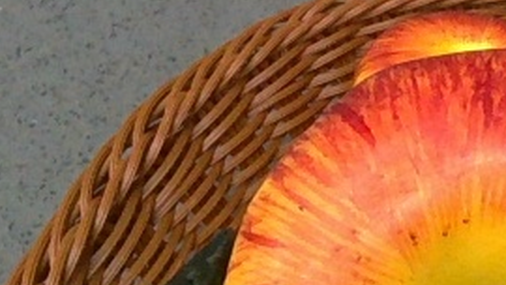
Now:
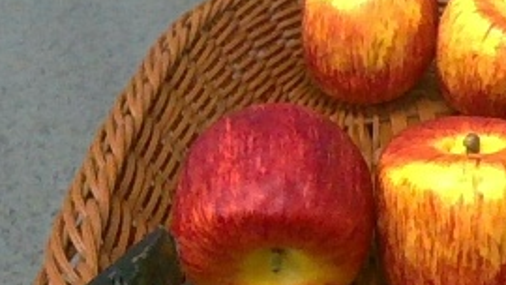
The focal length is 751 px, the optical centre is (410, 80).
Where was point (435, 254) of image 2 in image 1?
out of view
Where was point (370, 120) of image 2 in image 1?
out of view
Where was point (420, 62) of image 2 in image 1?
out of view
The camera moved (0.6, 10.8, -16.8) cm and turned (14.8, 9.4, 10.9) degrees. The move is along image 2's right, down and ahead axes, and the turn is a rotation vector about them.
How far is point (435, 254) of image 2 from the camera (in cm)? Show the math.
In image 1: out of view, so can't triangulate
Estimated depth ~ 24.2 cm
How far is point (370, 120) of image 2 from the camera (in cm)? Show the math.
In image 1: out of view, so can't triangulate
Estimated depth ~ 38.2 cm
